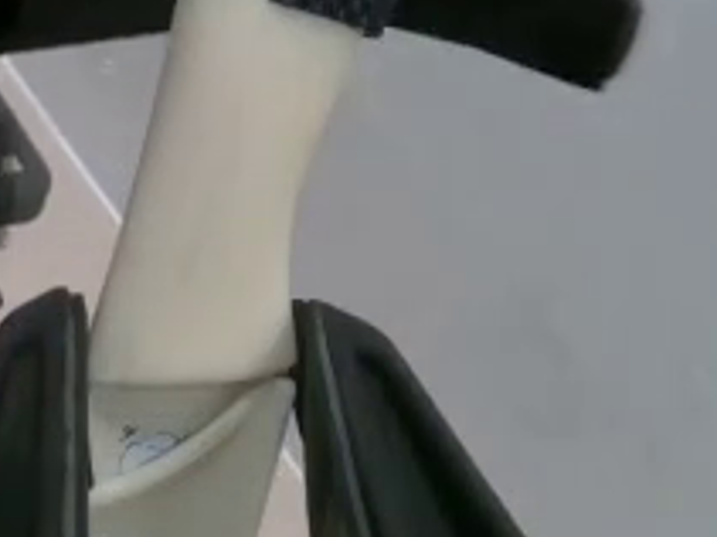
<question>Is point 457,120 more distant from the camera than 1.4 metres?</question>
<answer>No.</answer>
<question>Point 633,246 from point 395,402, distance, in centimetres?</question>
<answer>51 centimetres.</answer>
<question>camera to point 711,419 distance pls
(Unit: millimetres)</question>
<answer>572 millimetres.</answer>
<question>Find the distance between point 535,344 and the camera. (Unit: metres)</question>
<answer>0.62 metres.</answer>
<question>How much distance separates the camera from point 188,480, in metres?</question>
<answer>0.11 metres.</answer>
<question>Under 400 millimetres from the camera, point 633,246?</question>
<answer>No.</answer>
